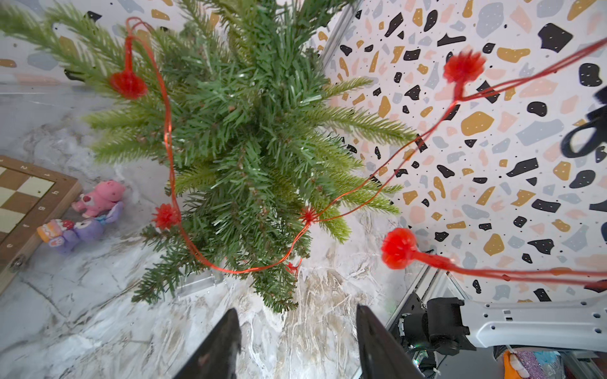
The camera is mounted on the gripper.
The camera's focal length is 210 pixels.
**tcp to the pink toy near [100, 200] along the approach axis, how far**
227 mm.

**The pink toy near [100, 200] right of the gripper?**
Nope.

